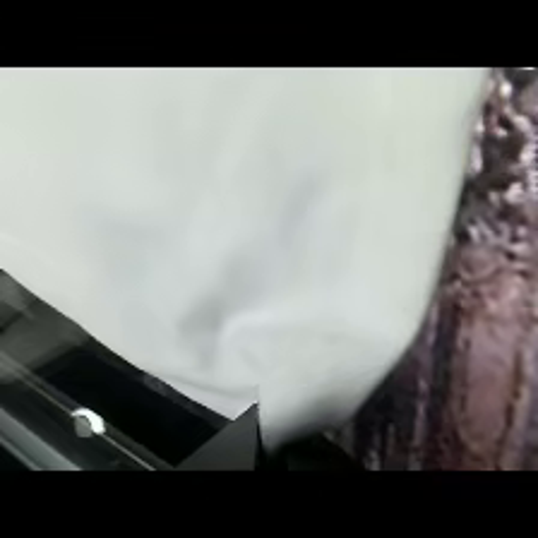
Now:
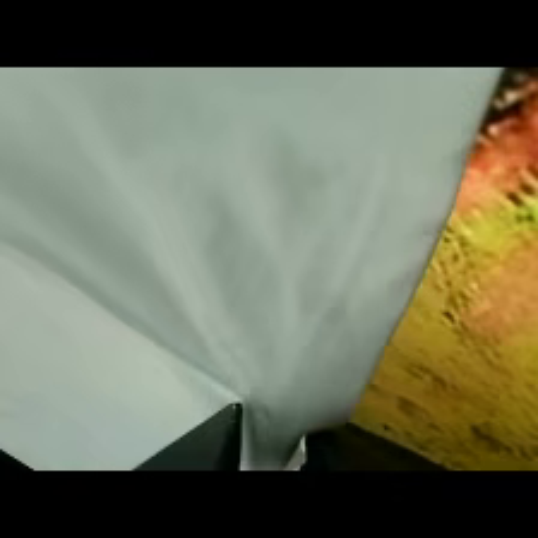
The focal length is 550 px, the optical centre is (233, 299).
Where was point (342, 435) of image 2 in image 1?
on the gripper
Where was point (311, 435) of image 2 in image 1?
on the gripper
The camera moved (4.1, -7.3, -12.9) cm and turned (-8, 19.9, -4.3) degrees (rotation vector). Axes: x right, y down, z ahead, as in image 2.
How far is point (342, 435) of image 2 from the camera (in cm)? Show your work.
In image 1: it moves with the camera, so can't triangulate
Estimated depth ~ 16.3 cm
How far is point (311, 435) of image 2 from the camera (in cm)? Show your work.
In image 1: it moves with the camera, so can't triangulate
Estimated depth ~ 16.7 cm
